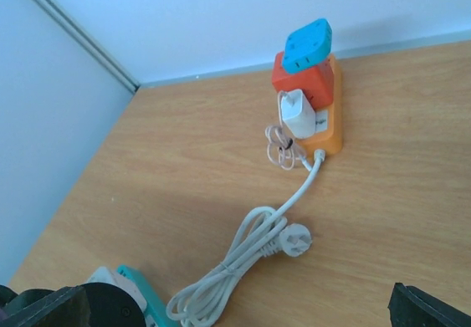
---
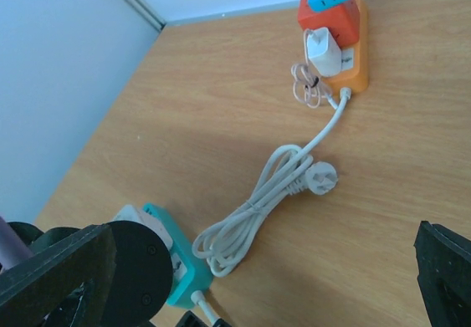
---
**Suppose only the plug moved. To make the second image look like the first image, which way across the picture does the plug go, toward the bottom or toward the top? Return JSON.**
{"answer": "toward the bottom"}

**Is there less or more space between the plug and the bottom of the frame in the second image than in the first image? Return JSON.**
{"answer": "more"}

